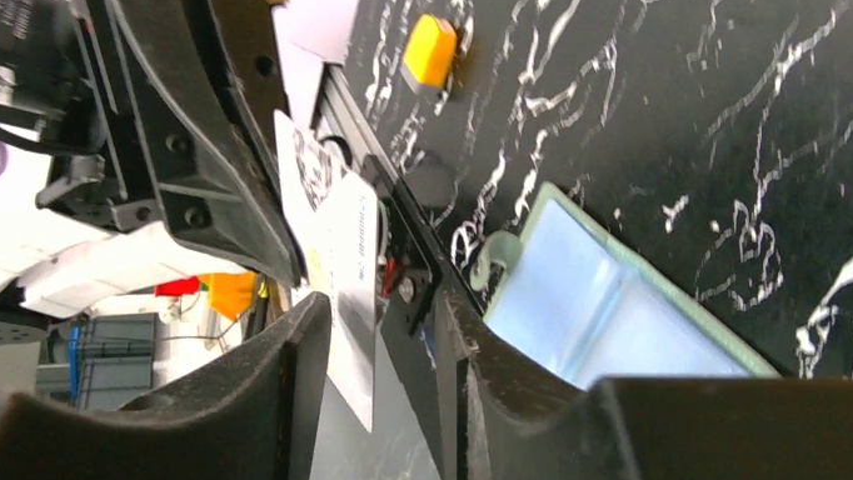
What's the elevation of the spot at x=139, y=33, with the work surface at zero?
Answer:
Its height is 20.6 centimetres.
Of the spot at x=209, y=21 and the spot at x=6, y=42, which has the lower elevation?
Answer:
It's the spot at x=209, y=21.
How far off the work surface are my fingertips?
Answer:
I'd estimate 14.0 centimetres.
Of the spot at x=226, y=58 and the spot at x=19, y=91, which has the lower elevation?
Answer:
The spot at x=226, y=58 is lower.
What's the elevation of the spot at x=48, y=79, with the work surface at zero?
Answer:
It's 24.5 centimetres up.
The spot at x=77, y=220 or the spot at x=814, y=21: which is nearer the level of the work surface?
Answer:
The spot at x=814, y=21 is lower.
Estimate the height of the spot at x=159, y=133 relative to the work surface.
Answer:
Its height is 19.7 centimetres.
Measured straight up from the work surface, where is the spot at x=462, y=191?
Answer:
Its height is 0.0 centimetres.
